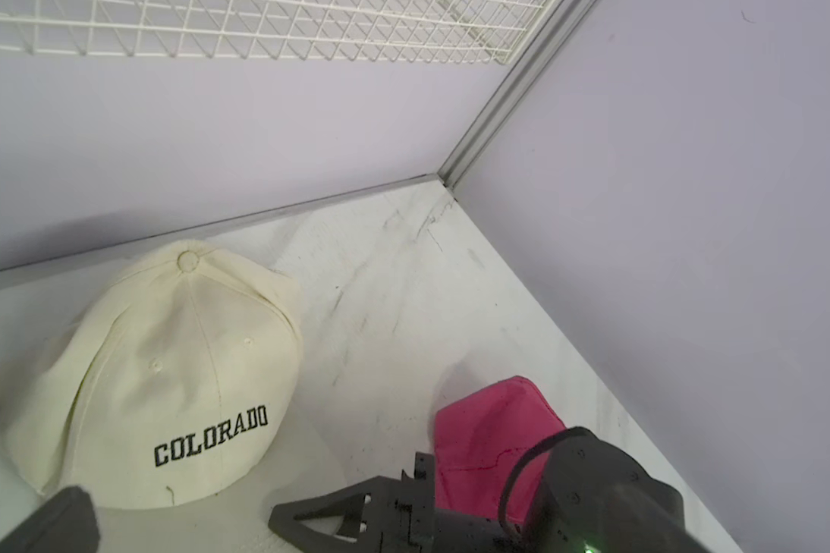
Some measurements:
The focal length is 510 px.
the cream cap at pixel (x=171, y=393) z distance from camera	0.342 metres
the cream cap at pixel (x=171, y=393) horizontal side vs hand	Left
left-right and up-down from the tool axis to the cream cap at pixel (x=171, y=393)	Left 0.122 metres, down 0.159 metres
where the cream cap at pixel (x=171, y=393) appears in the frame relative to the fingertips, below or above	Above
